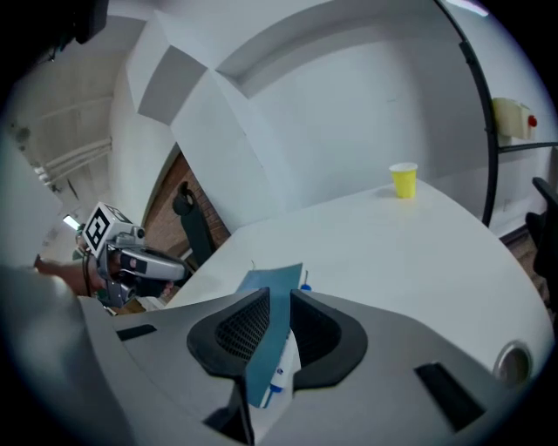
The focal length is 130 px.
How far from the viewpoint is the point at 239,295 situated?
91 mm

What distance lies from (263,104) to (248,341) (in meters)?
0.77

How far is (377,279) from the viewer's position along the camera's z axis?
157mm

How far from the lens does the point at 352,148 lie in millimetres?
486

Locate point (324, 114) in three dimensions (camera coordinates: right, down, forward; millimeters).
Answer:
(188, -471, 447)

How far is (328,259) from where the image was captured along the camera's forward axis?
0.778 ft

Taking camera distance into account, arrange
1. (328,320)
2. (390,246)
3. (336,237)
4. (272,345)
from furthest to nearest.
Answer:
(336,237), (390,246), (272,345), (328,320)

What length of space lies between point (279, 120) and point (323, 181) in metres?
0.36

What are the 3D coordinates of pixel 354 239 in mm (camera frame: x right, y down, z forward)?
(149, 30, 245)

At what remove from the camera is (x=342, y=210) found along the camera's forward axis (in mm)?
367

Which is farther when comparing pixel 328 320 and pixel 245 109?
pixel 245 109

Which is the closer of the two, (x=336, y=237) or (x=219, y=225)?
(x=336, y=237)

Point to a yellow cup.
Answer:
(402, 181)

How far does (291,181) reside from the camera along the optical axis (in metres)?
0.65

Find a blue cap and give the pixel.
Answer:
(276, 389)

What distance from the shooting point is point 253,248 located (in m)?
0.41

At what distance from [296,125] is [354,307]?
26.31 inches

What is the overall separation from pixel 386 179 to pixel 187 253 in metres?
1.53

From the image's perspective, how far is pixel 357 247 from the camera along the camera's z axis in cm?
22.4
